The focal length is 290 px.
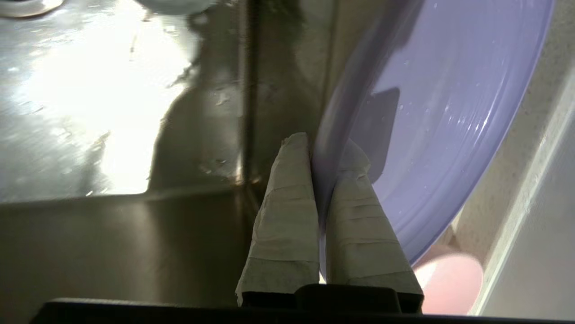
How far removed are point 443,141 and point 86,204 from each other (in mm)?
410

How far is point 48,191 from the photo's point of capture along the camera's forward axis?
0.36 meters

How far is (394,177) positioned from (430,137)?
0.123 feet

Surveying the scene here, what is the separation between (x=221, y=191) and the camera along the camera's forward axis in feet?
1.40

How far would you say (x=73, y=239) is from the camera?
0.34 m

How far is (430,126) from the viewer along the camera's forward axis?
19.2 centimetres

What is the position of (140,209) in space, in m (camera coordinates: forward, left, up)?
(0.379, 0.195, -0.061)

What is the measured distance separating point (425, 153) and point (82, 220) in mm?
389

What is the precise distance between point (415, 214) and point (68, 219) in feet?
1.28

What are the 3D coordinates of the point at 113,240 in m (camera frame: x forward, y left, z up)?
(0.343, 0.210, -0.092)

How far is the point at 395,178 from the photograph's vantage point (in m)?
0.20

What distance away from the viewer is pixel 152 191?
0.40m

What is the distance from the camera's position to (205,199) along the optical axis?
0.41 metres

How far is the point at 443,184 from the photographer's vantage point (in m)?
0.21
